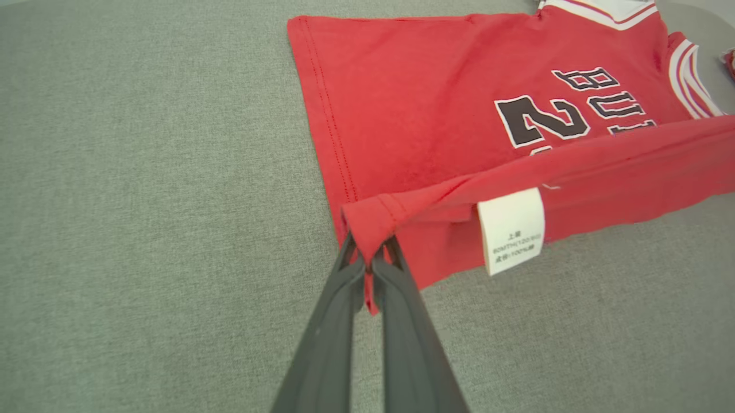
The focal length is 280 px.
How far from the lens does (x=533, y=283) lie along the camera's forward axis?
170 mm

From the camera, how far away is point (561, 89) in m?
0.230

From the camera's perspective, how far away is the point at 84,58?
0.197 m

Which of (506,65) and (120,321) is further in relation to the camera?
(506,65)

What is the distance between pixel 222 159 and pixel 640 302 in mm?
291

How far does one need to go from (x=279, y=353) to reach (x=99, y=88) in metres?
0.216

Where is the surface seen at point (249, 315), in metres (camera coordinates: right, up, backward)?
(-0.061, -0.062, -0.147)

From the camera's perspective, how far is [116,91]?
18.7 cm

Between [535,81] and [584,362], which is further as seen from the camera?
[535,81]

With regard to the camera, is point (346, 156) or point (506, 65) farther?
point (506, 65)

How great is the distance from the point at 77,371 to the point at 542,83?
360 mm

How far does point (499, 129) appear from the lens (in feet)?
0.659

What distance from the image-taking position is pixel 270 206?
0.166m

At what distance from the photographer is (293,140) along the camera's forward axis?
0.183 meters

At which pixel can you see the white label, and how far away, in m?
(511,229), 0.109 m

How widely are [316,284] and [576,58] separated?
30.2cm

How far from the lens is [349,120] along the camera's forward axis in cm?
18.9

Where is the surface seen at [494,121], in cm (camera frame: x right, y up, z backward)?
(9.5, 5.6, -20.3)
